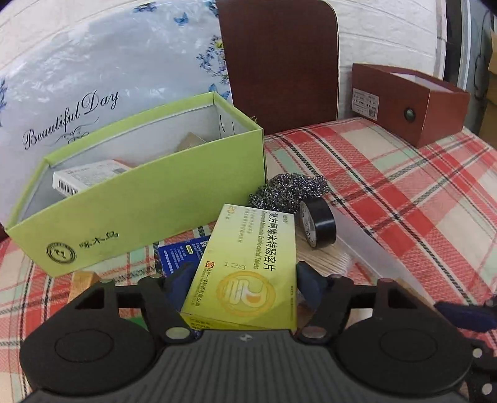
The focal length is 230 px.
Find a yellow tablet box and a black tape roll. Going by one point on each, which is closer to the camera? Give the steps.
Yellow tablet box: at (248, 266), depth ≈ 13.4 cm
Black tape roll: at (316, 223), depth ≈ 18.6 cm
Compare the depths: 13.4 < 18.6
Answer: yellow tablet box
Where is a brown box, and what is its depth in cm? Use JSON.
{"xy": [409, 102], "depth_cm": 27.6}
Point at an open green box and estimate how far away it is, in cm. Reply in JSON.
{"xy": [139, 198], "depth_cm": 18.2}
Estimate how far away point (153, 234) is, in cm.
21.7
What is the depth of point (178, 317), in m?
0.069
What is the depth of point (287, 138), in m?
0.343
